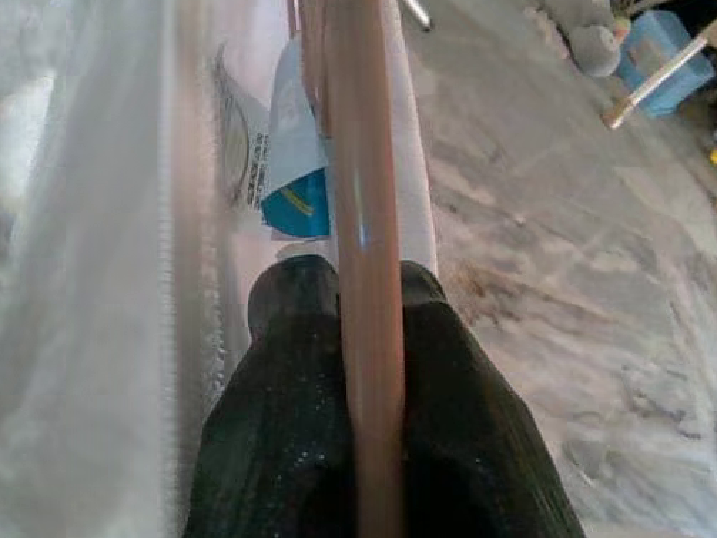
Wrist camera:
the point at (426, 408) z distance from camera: 6.0 centimetres
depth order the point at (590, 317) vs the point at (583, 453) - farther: The point at (590, 317)
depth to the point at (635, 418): 129.0 centimetres
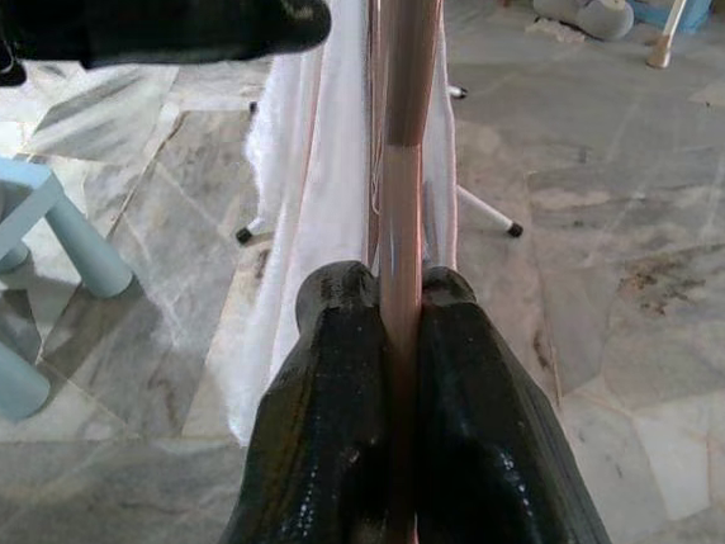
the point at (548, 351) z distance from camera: 96.2 centimetres
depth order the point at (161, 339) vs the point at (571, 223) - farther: The point at (571, 223)
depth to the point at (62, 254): 112.3 centimetres
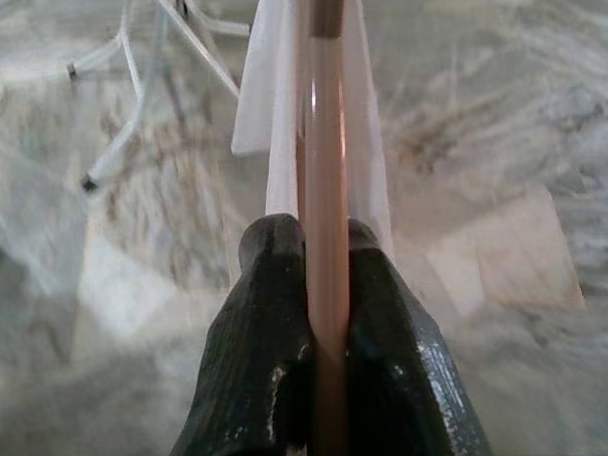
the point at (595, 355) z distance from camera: 82.8 centimetres
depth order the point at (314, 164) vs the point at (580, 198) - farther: The point at (580, 198)
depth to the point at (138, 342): 81.6 centimetres
